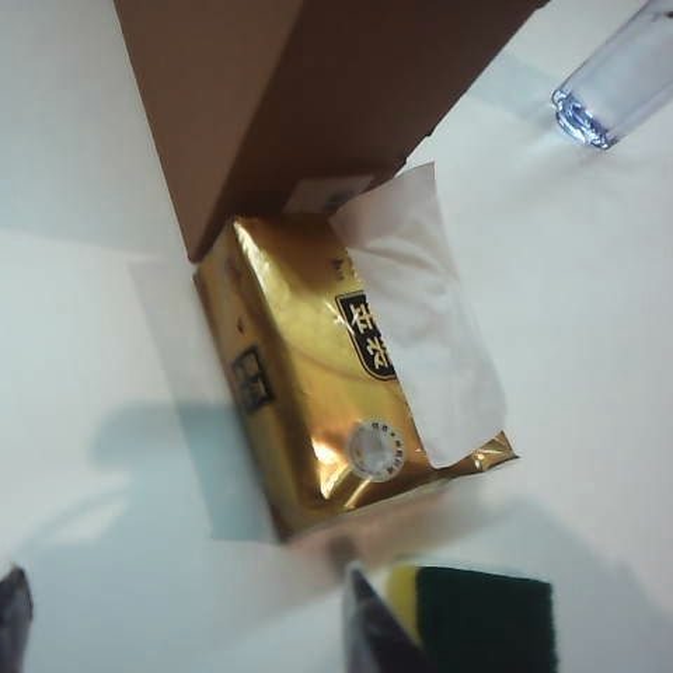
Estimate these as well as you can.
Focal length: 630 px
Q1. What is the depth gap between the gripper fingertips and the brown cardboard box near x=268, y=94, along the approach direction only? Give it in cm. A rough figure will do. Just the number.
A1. 17

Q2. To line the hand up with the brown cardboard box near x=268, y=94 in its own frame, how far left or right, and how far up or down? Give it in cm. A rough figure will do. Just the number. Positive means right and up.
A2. [1, 5]

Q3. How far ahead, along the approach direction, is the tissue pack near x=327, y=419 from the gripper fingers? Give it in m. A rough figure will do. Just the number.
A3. 0.14

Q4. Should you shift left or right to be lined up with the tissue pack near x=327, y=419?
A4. right

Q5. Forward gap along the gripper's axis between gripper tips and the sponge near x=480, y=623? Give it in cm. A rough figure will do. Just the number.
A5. 12

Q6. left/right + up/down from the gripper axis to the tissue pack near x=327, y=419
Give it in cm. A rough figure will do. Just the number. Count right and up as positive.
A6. [4, -7]

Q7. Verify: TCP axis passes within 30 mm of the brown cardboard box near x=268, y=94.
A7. no

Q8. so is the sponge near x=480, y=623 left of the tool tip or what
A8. no

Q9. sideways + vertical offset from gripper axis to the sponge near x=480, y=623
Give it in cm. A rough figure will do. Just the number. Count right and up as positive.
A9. [11, -16]

